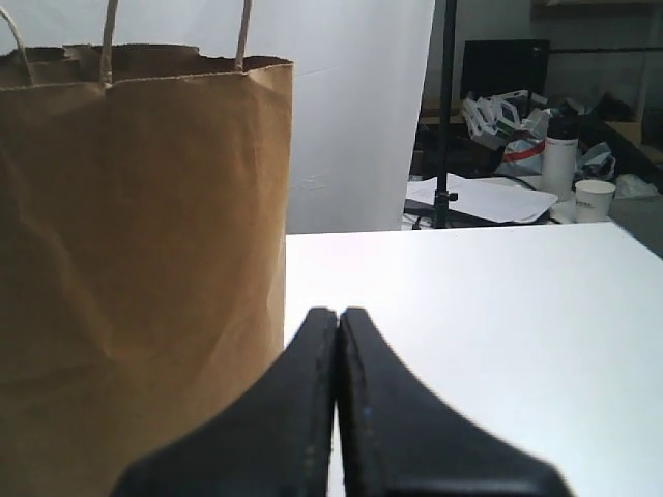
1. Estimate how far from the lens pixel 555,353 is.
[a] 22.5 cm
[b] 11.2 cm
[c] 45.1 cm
[c]
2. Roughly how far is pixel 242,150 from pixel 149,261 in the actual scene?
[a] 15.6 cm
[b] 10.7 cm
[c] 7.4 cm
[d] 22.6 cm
[c]
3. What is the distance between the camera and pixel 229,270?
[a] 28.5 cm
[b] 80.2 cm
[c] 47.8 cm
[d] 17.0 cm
[a]
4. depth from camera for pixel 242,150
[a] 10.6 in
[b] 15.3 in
[a]
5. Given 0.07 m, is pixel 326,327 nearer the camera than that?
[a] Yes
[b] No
[b]
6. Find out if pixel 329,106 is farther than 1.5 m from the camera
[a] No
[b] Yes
[a]
